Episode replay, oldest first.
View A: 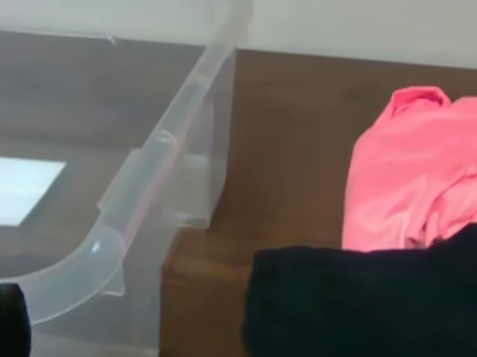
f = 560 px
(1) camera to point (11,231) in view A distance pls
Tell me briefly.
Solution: Approximately 14.5 inches.
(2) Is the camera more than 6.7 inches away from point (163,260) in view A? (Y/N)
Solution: Y
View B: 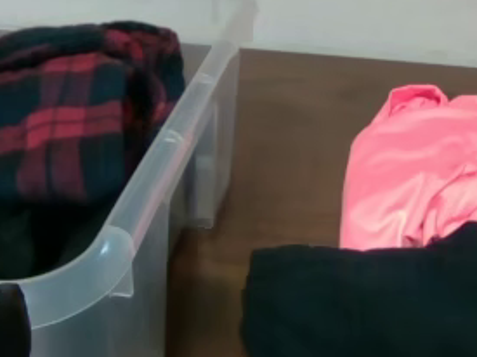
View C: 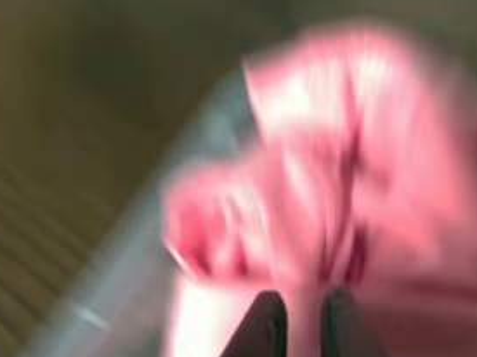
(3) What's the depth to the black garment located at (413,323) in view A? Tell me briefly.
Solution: It's 9.8 inches away.
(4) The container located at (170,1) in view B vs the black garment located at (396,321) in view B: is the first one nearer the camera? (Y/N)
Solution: N
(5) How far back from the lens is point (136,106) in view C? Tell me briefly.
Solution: 12.9 inches.
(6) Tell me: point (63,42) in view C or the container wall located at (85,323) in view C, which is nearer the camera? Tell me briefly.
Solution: Going with the container wall located at (85,323) in view C.
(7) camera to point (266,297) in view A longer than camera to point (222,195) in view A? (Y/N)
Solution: N
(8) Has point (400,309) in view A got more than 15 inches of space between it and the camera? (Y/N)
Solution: N
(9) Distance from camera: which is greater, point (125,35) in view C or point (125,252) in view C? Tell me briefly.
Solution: Point (125,35) in view C sits farther back.
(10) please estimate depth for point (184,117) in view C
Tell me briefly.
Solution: The depth is 12.6 inches.
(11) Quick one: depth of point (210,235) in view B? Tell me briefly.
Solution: 14.6 inches or so.
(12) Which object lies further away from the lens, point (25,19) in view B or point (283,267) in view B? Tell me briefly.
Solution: It would be point (25,19) in view B.
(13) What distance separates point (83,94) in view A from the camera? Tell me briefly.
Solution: 16.4 inches or so.
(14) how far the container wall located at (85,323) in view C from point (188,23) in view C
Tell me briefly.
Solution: About 7.1 inches.
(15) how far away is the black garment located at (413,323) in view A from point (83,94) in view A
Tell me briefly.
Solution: I'd say 11.1 inches.
